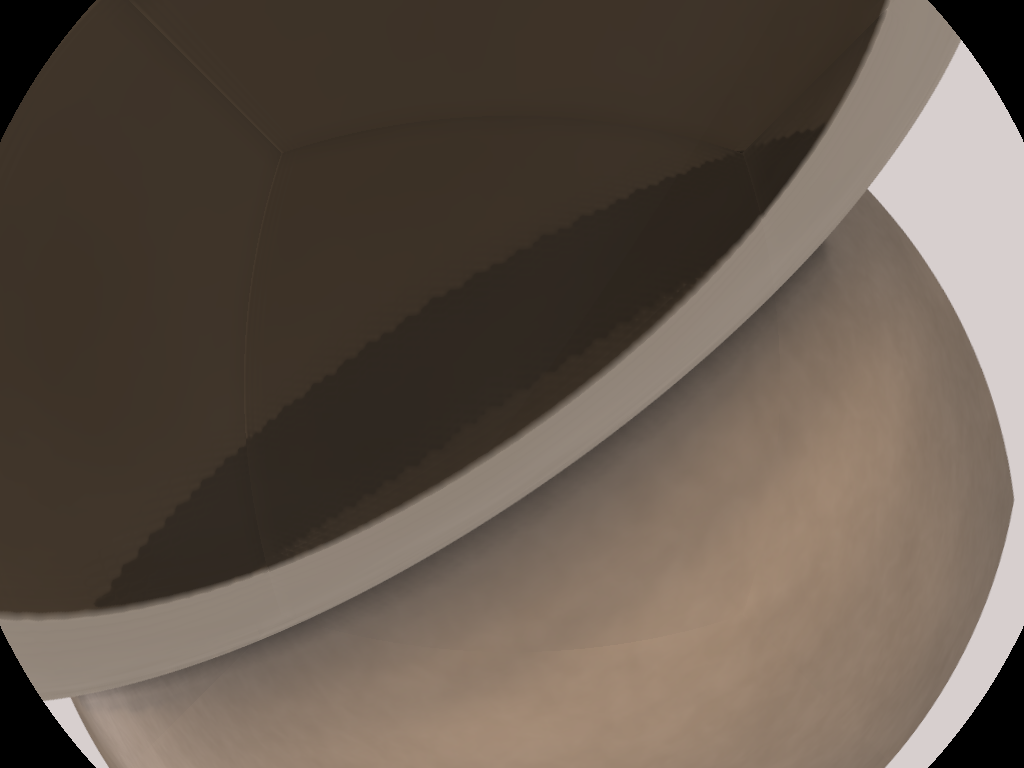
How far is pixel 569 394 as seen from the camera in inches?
14.16

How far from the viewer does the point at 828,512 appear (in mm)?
350

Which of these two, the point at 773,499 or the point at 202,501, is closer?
the point at 202,501

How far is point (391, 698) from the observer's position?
32.6 cm

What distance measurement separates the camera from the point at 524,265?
11.4 centimetres

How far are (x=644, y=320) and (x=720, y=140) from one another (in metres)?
0.194

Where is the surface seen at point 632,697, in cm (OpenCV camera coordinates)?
(16.5, 43.0, 30.6)

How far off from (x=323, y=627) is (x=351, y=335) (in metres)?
0.525

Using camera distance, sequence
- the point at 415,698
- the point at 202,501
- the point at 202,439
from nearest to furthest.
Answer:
the point at 202,439
the point at 202,501
the point at 415,698

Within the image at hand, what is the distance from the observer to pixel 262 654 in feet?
1.129

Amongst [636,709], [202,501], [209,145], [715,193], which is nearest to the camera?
[209,145]

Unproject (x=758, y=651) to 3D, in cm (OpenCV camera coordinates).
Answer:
(36.7, 39.8, 30.0)

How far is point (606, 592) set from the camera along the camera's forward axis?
36.4 cm

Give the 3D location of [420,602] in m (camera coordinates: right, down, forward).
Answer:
(-0.121, 0.288, 0.376)

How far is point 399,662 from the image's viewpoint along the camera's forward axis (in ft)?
1.138

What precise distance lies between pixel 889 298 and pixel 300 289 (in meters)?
1.068

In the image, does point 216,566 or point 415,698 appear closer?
point 216,566

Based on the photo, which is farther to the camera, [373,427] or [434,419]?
[434,419]

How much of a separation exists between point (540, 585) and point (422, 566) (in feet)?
0.505

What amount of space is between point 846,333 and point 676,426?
0.461m

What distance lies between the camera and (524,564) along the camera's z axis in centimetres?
38.5

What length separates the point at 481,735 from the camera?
301 millimetres

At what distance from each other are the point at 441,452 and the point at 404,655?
352 millimetres
